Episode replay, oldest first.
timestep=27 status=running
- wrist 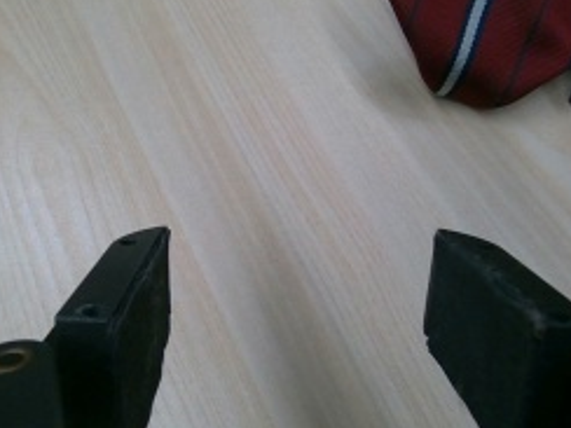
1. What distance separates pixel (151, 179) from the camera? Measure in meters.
0.181
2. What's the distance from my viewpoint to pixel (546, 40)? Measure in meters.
0.169
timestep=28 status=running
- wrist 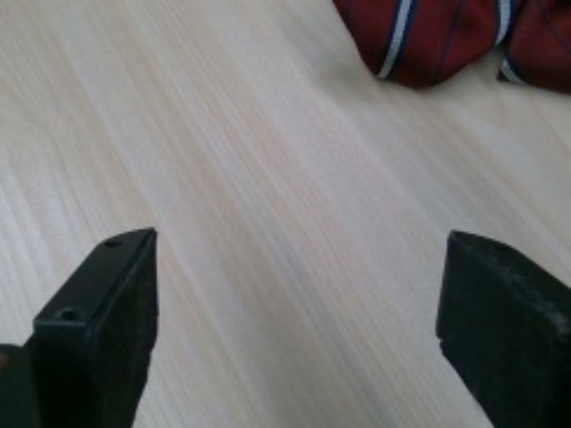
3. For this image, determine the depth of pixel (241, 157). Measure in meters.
0.194
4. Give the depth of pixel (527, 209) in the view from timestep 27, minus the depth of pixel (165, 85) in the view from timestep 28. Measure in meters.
-0.029
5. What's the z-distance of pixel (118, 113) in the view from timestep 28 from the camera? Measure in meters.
0.200
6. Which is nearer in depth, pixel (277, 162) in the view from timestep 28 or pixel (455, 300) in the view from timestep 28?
pixel (455, 300) in the view from timestep 28
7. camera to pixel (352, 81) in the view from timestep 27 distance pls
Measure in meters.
0.190
